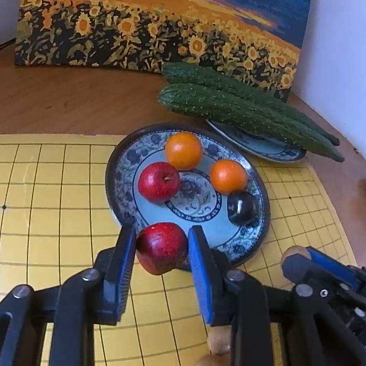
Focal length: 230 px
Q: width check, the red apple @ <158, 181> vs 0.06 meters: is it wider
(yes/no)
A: No.
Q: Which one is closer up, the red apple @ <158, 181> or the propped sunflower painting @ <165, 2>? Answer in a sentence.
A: When the red apple @ <158, 181> and the propped sunflower painting @ <165, 2> are compared by distance to the camera, the closer is the red apple.
